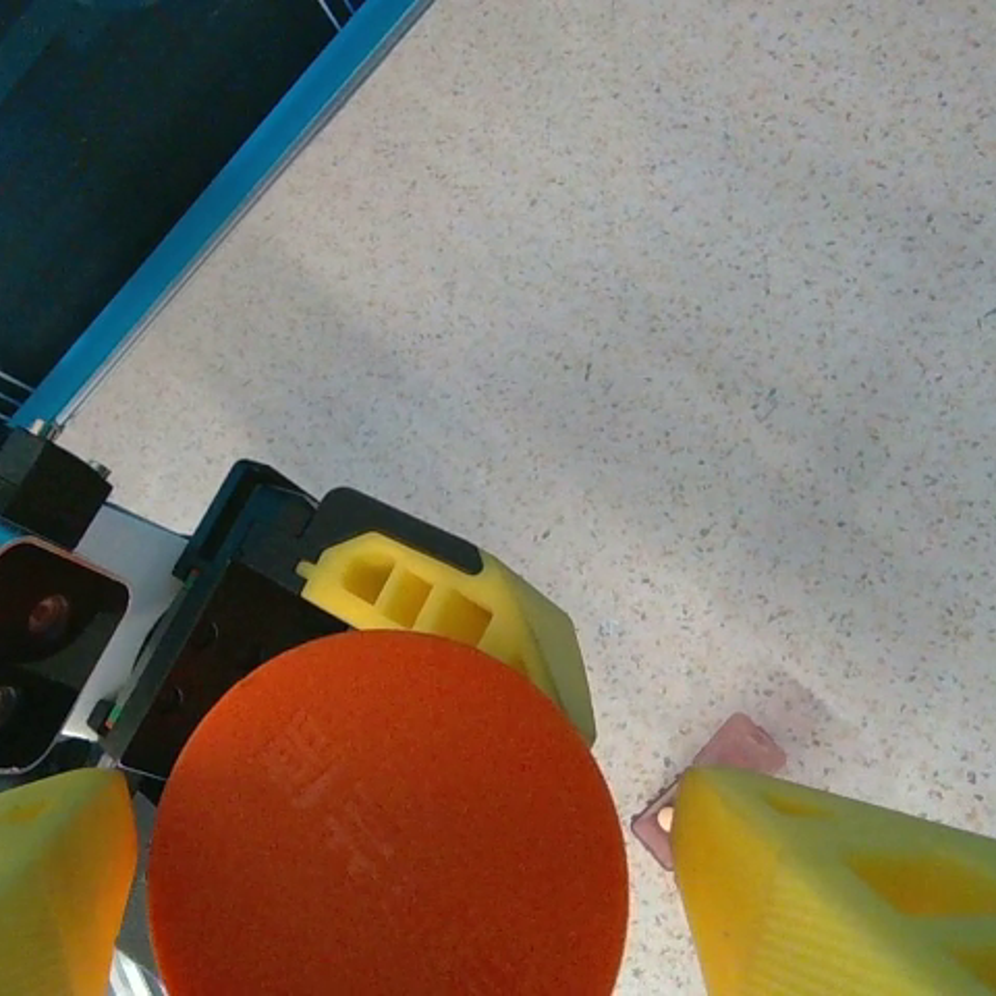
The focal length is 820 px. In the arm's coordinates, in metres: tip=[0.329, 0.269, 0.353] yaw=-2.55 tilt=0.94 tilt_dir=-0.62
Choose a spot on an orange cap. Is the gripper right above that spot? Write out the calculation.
Orange cap: pixel (389, 818)
Where the gripper would land: (401, 808)
Offset right in the picture: about 0.003 m
Offset up in the picture: about -0.002 m
Picture right, in the arm's axes = (cos(yaw), sin(yaw)) = (cos(-2.55), sin(-2.55)) = (-0.830, -0.558)
Picture up, in the arm's axes = (-sin(yaw), cos(yaw)) = (0.558, -0.830)
Move = offset right * picture right + offset up * picture up = 0.003 * (-0.830, -0.558) + (-0.002) * (0.558, -0.830) = (-0.004, 0.000) m
Target = tip + move = (0.329, 0.269) + (-0.004, 0.000) = (0.325, 0.269) m
Length of the move = sqrt((-0.004)^2 + 0.000^2) = 0.004 m
Lined up (within 0.02 m)? 0.004 < 0.02, so yes
